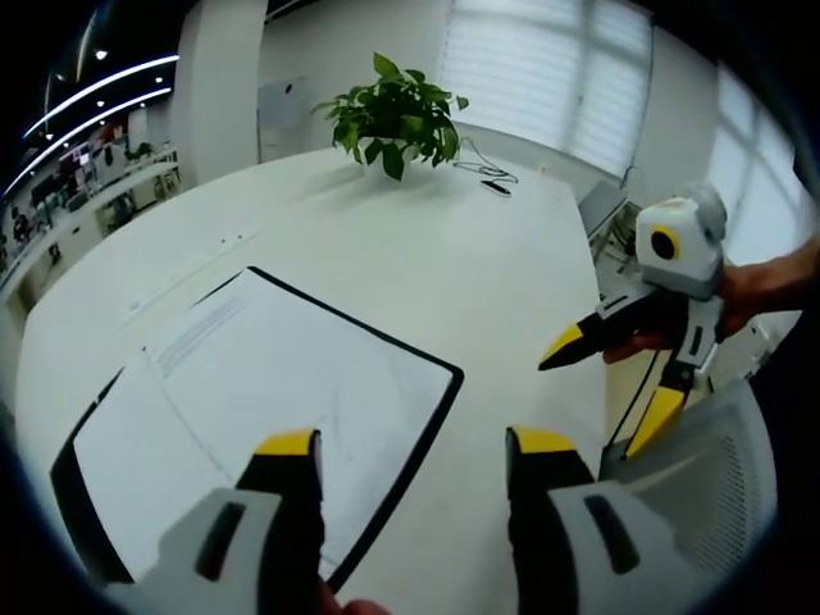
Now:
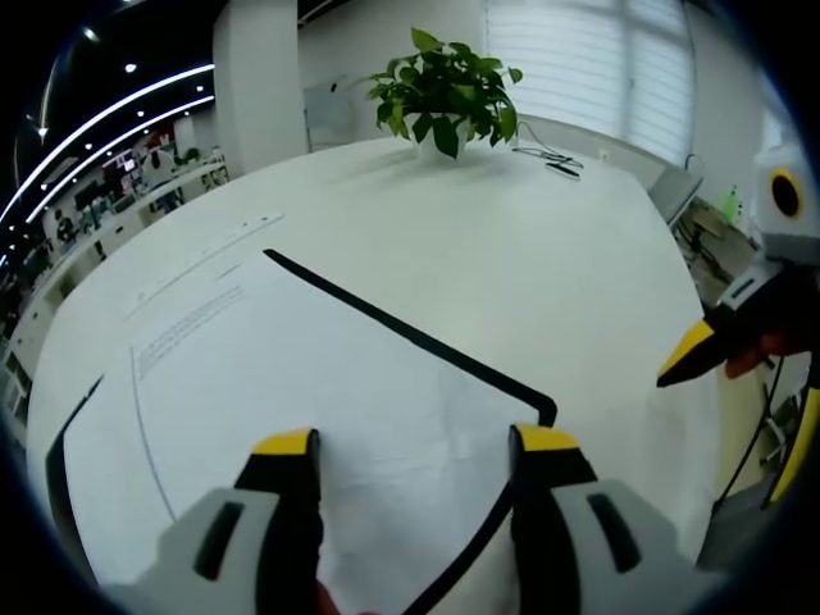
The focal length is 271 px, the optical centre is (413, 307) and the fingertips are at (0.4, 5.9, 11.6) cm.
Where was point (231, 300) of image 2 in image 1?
[232, 311]
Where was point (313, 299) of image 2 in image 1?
[302, 309]
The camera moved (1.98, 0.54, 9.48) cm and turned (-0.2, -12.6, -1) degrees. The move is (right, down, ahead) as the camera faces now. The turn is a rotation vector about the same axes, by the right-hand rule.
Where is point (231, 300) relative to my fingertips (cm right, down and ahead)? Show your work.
In image 1: (232, 311)
Lens distortion: noticeable, but triangulation still works here
Corrected for the turn = (232, 311) rotated by (0.2, 12.6, 1) degrees = (308, 307)
Parallax in x = 308 - 231 = 77 px
Pixels from centre = 308 - 413 = -105 px
Depth = (focal length × move right - pixels from centre × move ahead) / parallax = (271 × 1.98 - (-105) × 9.48) / 77 = (536.58 - (-995.4)) / 77 = 1531.98 / 77 = 19.9 cm
Right of the camera ≈ -16.0 cm
Down from the camera ≈ -0.6 cm
From the fingertips = (right, down, depth) - fingertips = (-16.0, -0.6, 19.9) - (0.4, 5.9, 11.6) = (-16.4, -6.5, 8.3) cm
Is that point where the fingertips would close? no
